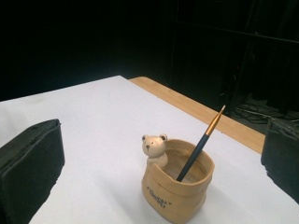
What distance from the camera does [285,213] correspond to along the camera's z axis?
0.274 metres

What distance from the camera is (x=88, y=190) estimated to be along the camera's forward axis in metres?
0.285

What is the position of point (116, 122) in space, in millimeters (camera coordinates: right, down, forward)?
(-72, 23, 439)

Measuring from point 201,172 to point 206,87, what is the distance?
1.540m

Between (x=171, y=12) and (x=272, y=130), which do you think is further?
(x=171, y=12)

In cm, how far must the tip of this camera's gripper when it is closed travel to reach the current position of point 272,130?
5.3

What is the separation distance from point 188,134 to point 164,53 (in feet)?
3.731

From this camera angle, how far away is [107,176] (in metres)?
0.309

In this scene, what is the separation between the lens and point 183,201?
224 mm

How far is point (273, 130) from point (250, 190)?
10.48 inches

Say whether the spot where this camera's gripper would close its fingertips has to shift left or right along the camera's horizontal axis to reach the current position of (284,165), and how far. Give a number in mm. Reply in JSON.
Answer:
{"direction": "right", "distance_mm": 45}

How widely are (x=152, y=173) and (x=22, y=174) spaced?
189mm

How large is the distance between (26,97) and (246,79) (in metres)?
1.654

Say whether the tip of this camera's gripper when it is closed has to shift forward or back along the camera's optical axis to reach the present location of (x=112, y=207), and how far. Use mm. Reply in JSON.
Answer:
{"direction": "forward", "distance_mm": 153}

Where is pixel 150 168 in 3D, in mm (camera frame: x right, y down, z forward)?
(2, 66, 237)

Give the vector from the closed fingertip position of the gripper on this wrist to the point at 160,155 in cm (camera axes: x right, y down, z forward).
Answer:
(0.8, 4.1, 12.1)

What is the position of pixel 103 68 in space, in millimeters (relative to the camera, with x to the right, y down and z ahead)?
(-259, -243, 1128)

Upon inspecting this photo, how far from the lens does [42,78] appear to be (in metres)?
0.888

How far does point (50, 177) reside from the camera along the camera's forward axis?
0.076 meters

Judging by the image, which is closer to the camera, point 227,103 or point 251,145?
point 251,145

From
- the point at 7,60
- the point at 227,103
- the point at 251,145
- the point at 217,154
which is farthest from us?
the point at 227,103

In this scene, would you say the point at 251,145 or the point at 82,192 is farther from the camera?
the point at 251,145

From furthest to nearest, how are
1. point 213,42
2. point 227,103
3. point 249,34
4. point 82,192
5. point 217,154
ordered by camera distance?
point 227,103, point 213,42, point 249,34, point 217,154, point 82,192

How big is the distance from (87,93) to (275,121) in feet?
1.725

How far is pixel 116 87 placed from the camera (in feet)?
1.978

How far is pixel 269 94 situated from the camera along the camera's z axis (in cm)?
197.9

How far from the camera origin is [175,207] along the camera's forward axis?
23.2 cm
